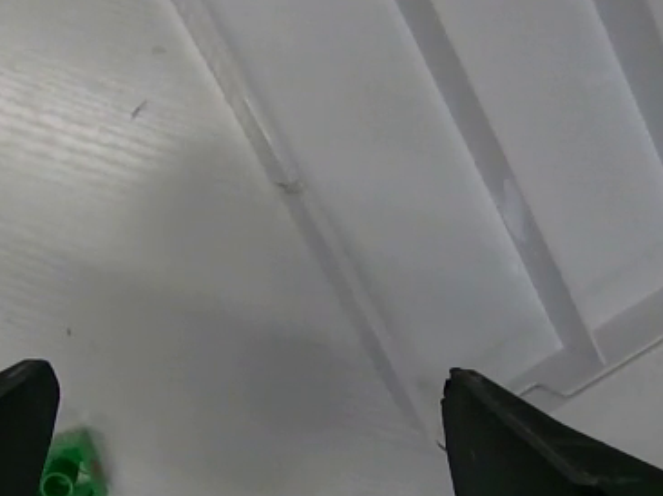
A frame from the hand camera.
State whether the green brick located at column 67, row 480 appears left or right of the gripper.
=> Left
